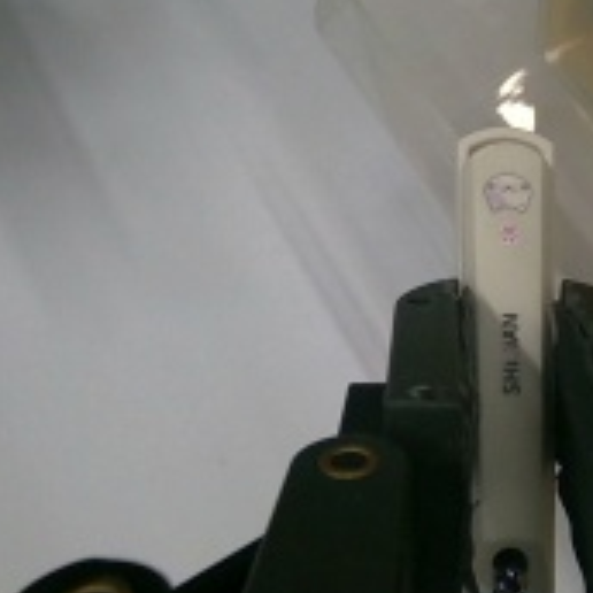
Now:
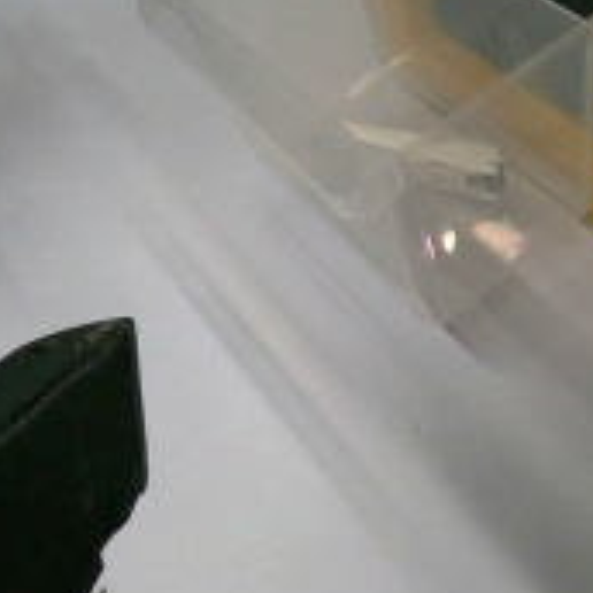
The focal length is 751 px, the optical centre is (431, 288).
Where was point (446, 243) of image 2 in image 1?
out of view
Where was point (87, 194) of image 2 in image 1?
[201, 141]
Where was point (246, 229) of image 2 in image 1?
[367, 214]
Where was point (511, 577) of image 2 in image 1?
out of view
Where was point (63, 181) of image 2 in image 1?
[175, 119]
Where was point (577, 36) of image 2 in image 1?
out of view
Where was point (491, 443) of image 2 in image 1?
out of view
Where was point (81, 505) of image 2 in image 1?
on the gripper
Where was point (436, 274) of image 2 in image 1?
hidden
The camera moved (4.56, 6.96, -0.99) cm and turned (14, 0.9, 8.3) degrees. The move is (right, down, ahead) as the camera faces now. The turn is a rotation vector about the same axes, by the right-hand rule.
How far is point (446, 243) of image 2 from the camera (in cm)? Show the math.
Match in image 1: out of view, so can't triangulate
Depth ≈ 20.9 cm
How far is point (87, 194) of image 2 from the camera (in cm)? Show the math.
Match in image 1: (201, 141)
Lens distortion: small
With the camera's turn undone = (201, 141) rotated by (-14, -0.9, -8.3) degrees = (185, 361)
Parallax in y = 361 - 194 = 167 px
Pixels from centre = 361 - 288 = 73 px
Depth = (focal length · move down - pixels from centre · move ahead) / parallax = (751 · 6.96 - 73 · (-0.99)) / 167 = (5226.96 - (-72.27)) / 167 = 5299.23 / 167 = 31.7 cm
